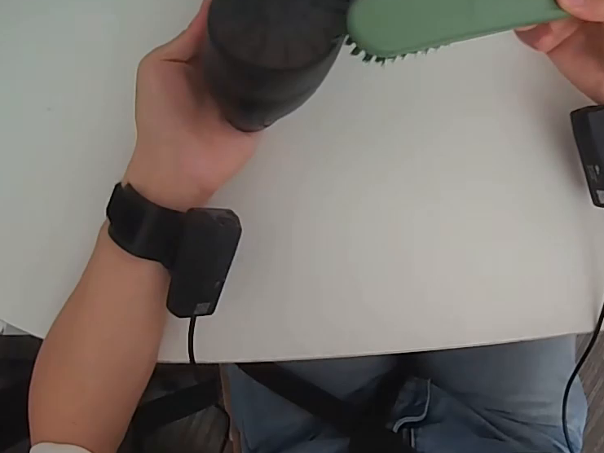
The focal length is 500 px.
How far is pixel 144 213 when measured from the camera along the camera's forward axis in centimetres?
30.0

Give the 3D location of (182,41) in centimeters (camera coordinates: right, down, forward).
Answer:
(-8.0, -11.4, 29.4)

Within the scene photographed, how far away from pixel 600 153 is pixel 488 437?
310mm

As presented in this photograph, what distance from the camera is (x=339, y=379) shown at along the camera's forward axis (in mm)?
477

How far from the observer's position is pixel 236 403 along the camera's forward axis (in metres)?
0.534

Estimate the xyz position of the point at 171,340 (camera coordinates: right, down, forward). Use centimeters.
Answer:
(-10.1, 8.2, 36.2)

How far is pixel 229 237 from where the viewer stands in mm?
291

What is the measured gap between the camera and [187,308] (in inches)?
12.15

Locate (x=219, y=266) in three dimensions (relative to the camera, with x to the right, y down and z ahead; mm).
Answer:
(-50, 23, 297)

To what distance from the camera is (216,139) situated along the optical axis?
0.302 meters

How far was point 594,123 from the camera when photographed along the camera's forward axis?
0.881ft

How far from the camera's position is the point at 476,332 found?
1.103 feet

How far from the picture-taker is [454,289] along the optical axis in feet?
1.126
